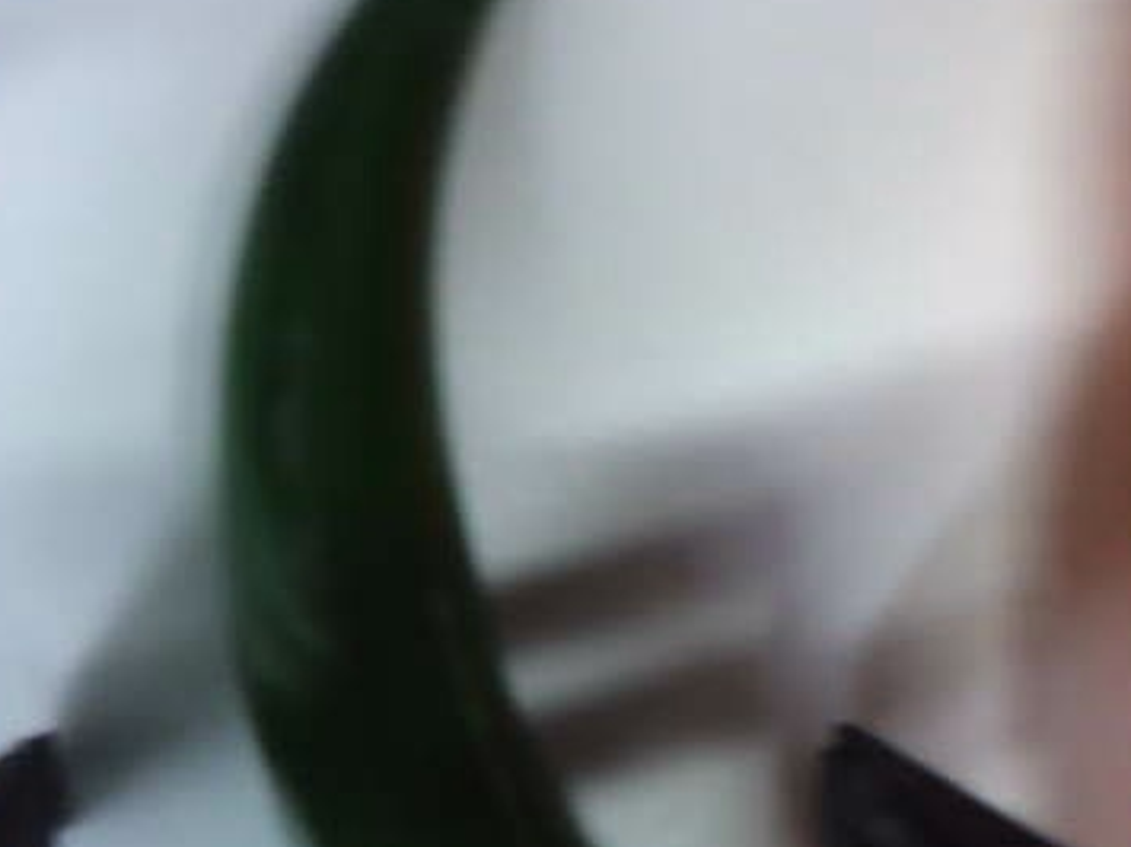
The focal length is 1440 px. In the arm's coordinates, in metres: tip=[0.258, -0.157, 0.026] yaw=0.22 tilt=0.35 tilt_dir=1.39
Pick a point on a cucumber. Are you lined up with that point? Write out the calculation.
Cucumber: pixel (367, 552)
Where the gripper would land: (437, 781)
Error right in the picture ≈ -0.008 m
Error up in the picture ≈ 0.023 m
Picture right, in the arm's axes = (cos(yaw), sin(yaw)) = (cos(0.22), sin(0.22)) = (0.976, 0.218)
Picture up, in the arm's axes = (-sin(yaw), cos(yaw)) = (-0.218, 0.976)
Move = error right × picture right + error up × picture up = -0.008 × (0.976, 0.218) + 0.023 × (-0.218, 0.976) = (-0.013, 0.021) m
Goal = tip + move = (0.258, -0.157) + (-0.013, 0.021) = (0.245, -0.136) m
Distance to move = √((-0.013)² + 0.021²) = 0.025 m
Lined up (within 0.02 m)? 0.025 ≥ 0.02, so no
